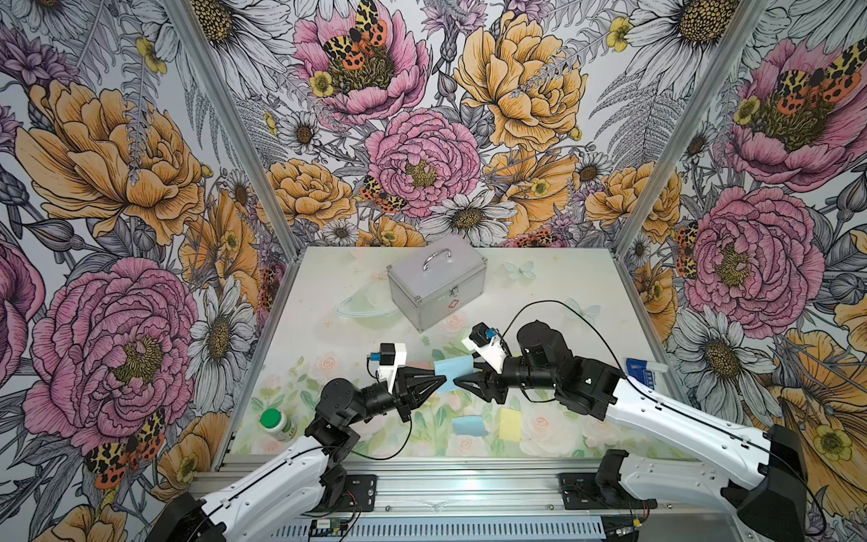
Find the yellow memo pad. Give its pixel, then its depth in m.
(510, 427), 0.851 m
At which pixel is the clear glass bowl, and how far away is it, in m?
(375, 307), 1.080 m
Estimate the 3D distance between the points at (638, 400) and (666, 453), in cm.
46.4
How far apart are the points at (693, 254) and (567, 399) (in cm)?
66.2
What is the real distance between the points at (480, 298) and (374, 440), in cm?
51.4
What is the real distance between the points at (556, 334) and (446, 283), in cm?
44.2
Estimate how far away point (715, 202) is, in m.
0.847
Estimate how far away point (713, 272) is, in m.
0.853
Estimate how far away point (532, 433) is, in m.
0.843
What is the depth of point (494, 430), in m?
0.844
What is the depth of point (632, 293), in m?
1.178
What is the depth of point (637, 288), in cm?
118.6
